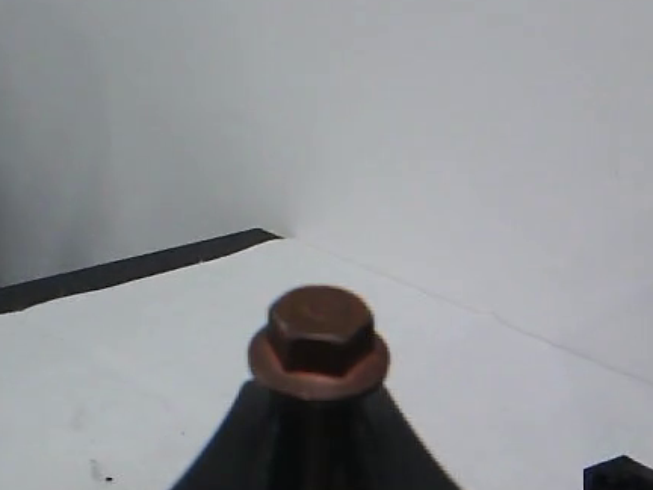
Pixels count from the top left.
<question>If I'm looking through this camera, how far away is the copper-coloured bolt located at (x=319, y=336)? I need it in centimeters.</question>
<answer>Somewhere near 9.4 centimetres.</answer>
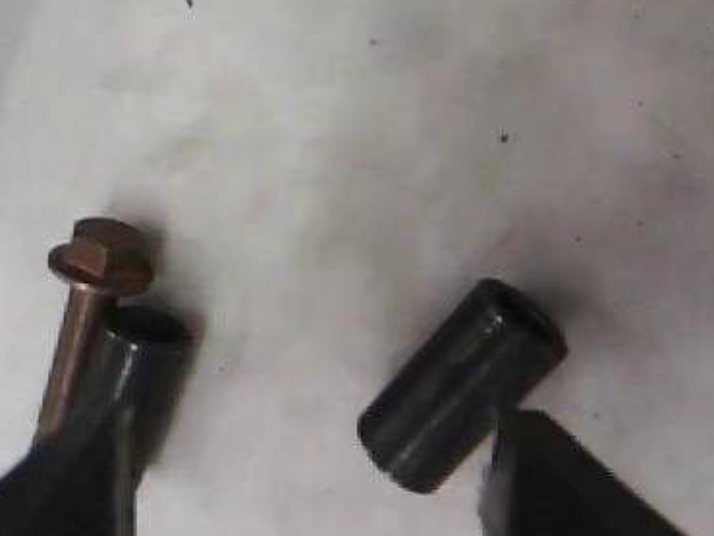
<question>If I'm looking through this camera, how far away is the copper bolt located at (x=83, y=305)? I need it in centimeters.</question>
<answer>Somewhere near 17.8 centimetres.</answer>
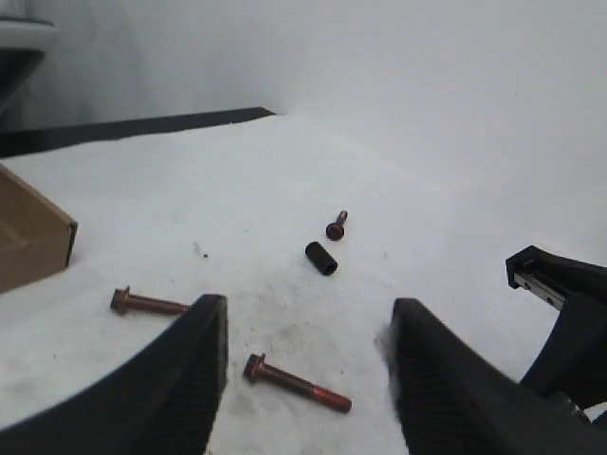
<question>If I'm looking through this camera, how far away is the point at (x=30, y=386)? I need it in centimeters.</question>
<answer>Somewhere near 25.7 centimetres.</answer>
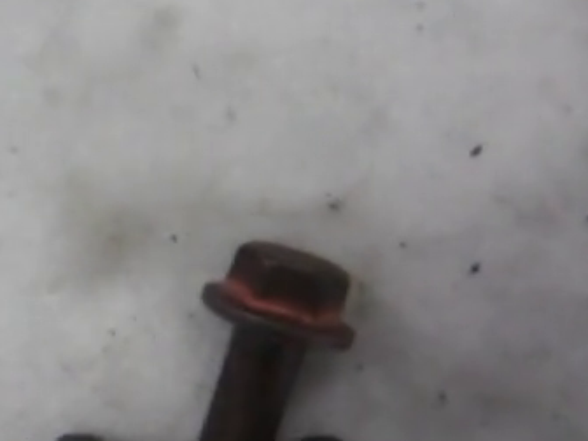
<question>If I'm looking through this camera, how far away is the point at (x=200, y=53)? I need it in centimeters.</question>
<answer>Somewhere near 11.8 centimetres.</answer>
